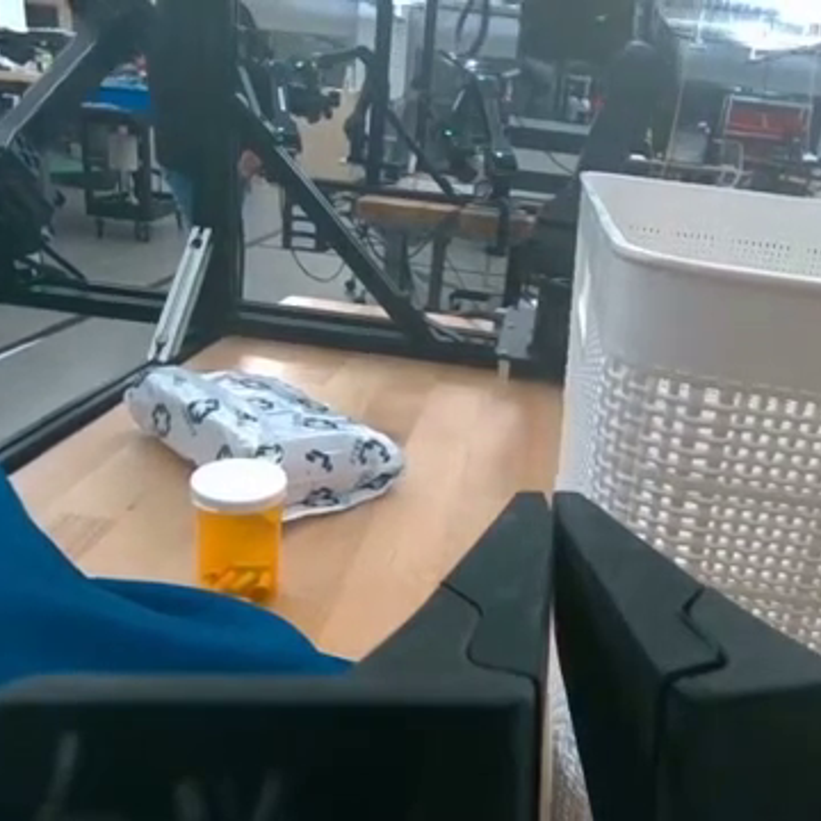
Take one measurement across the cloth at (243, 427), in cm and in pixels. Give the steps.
Actual span ≈ 17.7 cm
Opposite edges: (145, 376), (373, 496)
Span in the image = √((373 - 145)² + (496 - 376)²) = 258 px
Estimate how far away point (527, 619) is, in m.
0.068
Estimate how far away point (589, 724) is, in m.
0.082
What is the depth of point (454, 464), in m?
0.543
